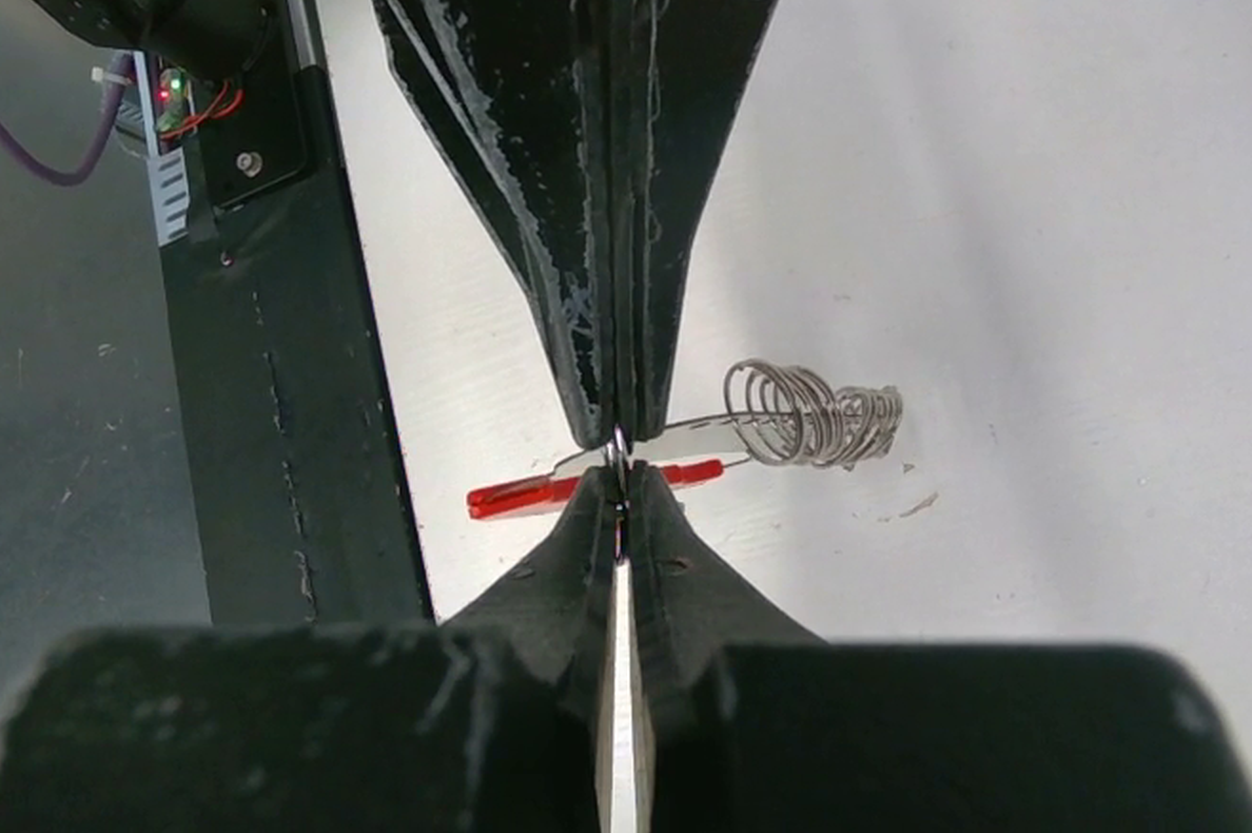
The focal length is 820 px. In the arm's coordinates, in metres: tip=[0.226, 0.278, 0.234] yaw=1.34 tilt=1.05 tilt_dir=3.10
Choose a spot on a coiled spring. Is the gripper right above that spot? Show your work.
Coiled spring: pixel (805, 425)
Where the gripper would land: (783, 492)
Offset right in the picture: about 0.012 m
Offset up in the picture: about 0.028 m
Picture right, in the arm's axes = (cos(yaw), sin(yaw)) = (cos(1.34), sin(1.34)) = (0.229, 0.973)
Picture up, in the arm's axes = (-sin(yaw), cos(yaw)) = (-0.973, 0.229)
Move = offset right * picture right + offset up * picture up = 0.012 * (0.229, 0.973) + 0.028 * (-0.973, 0.229) = (-0.024, 0.018) m
Goal = tip + move = (0.226, 0.278) + (-0.024, 0.018) = (0.202, 0.296) m
Length of the move = sqrt((-0.024)^2 + 0.018^2) = 0.030 m
Lined up (within 0.02 m)? 0.030 >= 0.02, so no
